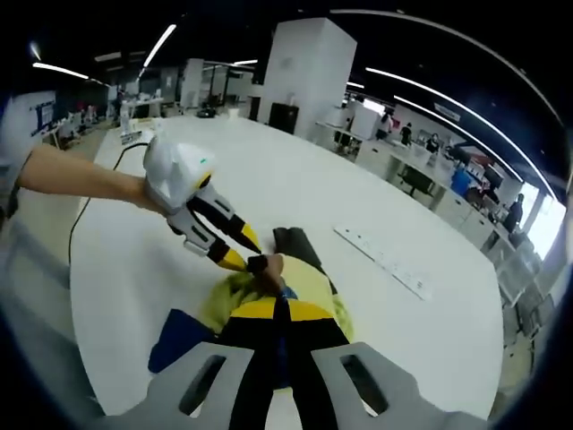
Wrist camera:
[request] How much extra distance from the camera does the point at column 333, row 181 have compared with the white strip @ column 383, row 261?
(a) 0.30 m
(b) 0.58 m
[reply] (a)
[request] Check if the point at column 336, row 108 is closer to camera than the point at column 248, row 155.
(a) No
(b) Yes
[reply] (a)
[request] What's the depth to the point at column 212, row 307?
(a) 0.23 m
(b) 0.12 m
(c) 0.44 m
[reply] (a)
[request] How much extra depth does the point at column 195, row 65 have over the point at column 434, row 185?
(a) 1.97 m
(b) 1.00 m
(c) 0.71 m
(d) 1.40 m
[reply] (a)
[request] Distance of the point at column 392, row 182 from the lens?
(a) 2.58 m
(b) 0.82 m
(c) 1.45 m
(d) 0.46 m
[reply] (a)
